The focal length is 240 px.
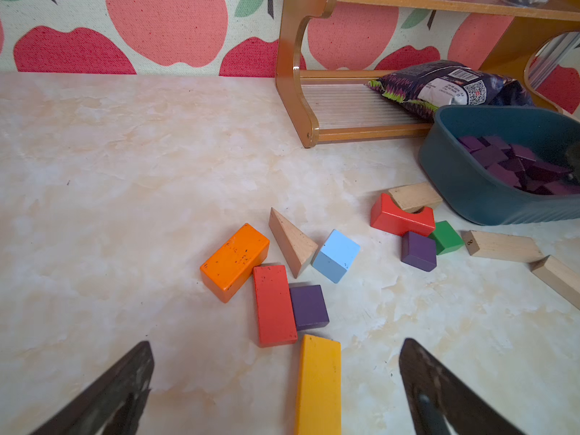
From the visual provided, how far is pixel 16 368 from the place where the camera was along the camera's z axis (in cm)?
16.0

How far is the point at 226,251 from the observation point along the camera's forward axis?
0.679 ft

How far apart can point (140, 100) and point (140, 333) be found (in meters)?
0.330

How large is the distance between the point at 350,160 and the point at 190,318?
0.278m

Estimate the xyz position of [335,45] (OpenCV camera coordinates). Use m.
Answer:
(0.091, -0.329, 0.499)

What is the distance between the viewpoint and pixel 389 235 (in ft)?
0.939

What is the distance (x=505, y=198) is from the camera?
0.900 feet

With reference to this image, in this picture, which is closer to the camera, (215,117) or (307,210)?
(307,210)

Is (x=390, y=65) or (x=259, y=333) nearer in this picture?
(x=259, y=333)

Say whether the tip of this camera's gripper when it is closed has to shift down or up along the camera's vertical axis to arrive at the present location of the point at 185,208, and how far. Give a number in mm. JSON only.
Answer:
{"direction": "up", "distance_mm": 58}

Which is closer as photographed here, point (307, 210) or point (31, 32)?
point (307, 210)

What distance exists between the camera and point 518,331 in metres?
0.247

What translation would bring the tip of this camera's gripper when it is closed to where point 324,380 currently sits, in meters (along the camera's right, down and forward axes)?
(0.031, 0.060, 0.083)

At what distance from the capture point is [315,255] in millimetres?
255

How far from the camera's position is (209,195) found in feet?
0.904

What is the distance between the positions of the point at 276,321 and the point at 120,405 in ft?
0.424

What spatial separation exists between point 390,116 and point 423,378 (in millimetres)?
443

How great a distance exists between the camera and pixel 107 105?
13.31 inches

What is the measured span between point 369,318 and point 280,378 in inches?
3.66

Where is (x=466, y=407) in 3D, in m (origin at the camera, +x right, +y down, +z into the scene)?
(0.045, 0.046, 0.067)

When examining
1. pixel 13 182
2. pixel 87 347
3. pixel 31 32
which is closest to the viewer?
pixel 87 347

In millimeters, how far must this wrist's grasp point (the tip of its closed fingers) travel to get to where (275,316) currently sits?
106

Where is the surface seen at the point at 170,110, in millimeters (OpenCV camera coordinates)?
(-182, -152, 355)

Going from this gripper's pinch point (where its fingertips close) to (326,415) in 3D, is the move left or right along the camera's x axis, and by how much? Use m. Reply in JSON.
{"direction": "right", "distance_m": 0.031}

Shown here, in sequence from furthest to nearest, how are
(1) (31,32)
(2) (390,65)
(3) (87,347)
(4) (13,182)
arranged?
(2) (390,65) > (1) (31,32) > (4) (13,182) > (3) (87,347)

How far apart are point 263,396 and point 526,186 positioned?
428 millimetres

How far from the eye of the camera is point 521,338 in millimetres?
243
